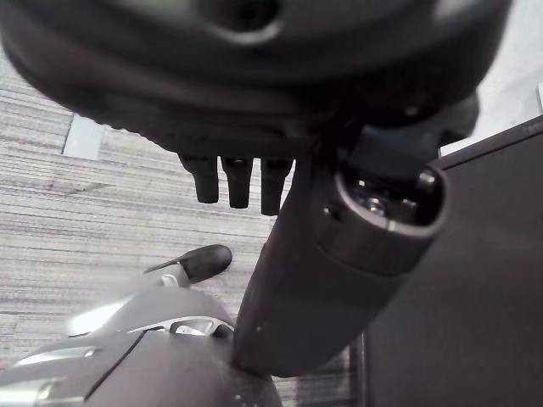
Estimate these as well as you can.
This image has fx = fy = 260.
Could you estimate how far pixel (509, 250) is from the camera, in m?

approx. 0.245 m

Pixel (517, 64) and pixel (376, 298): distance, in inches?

approx. 40.3 in

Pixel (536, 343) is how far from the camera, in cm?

approx. 21.5 cm

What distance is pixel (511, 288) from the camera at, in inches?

approx. 9.4 in

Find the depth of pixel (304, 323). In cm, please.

approx. 7.8 cm

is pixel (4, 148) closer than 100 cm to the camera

yep

